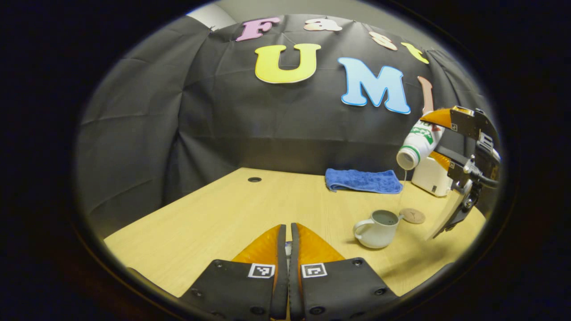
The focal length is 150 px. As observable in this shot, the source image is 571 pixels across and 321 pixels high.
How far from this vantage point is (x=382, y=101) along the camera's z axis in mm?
538

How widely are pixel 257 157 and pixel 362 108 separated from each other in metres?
0.597

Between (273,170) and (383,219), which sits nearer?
(383,219)

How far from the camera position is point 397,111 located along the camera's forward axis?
52.4 centimetres

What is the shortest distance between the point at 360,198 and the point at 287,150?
41.1cm

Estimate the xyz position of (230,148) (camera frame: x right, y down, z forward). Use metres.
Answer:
(-0.305, -0.092, 0.713)

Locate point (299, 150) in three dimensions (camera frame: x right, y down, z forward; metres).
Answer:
(0.052, -0.073, 0.682)

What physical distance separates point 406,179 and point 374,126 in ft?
1.289

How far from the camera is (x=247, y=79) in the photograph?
0.582 metres

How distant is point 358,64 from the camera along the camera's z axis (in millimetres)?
515

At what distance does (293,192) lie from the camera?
0.506 m

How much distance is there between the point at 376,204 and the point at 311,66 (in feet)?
2.420

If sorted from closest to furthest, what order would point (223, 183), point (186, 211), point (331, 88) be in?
point (186, 211)
point (223, 183)
point (331, 88)

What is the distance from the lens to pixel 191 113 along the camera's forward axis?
1.979 feet

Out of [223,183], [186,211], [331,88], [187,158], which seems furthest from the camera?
[187,158]

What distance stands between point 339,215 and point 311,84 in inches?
25.21

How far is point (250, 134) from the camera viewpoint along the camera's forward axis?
2.220 ft

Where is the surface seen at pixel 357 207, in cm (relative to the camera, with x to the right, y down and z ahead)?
(20.9, 15.4, 38.7)

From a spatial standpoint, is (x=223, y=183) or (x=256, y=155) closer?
(x=223, y=183)

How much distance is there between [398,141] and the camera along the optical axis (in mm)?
569

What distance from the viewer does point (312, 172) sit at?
71.1 cm

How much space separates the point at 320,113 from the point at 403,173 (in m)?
0.588

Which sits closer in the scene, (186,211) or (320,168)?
(186,211)
